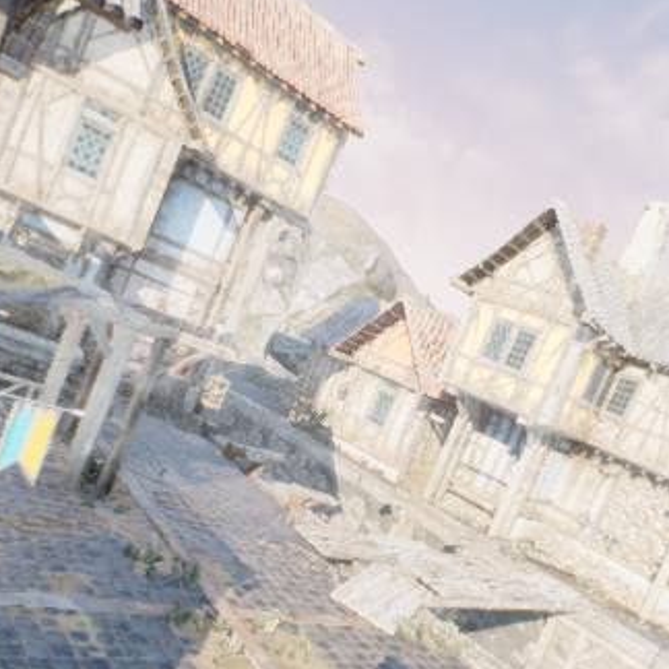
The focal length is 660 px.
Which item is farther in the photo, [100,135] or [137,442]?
[100,135]

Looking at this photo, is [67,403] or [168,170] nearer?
[67,403]

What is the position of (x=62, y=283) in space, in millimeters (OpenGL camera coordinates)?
(-3868, 670, -9928)

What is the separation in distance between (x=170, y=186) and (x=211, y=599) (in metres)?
13.5

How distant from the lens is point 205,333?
20580 mm

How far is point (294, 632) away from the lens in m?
8.63

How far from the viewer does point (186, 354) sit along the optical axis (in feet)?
67.4

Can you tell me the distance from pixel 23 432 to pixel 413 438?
2002 centimetres

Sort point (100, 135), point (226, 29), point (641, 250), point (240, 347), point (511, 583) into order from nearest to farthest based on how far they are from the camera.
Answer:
point (511, 583)
point (100, 135)
point (226, 29)
point (641, 250)
point (240, 347)

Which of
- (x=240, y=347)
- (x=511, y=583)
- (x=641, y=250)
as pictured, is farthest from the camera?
(x=240, y=347)

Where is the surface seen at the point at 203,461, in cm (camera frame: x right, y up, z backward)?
(-308, -307, -1568)

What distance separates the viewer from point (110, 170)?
17474 mm

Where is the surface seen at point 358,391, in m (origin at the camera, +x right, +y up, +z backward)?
(0.98, -2.30, -25.76)

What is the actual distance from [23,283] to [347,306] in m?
23.8

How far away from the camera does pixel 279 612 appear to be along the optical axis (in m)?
9.07

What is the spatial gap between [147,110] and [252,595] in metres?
13.1

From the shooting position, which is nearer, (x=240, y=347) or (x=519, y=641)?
(x=519, y=641)

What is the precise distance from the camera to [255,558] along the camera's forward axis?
10.8 metres

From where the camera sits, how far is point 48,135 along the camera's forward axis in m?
16.8

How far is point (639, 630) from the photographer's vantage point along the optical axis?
1549cm

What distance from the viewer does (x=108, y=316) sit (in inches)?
412

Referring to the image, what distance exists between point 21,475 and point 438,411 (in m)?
16.0

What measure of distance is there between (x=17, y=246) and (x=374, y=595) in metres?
11.2
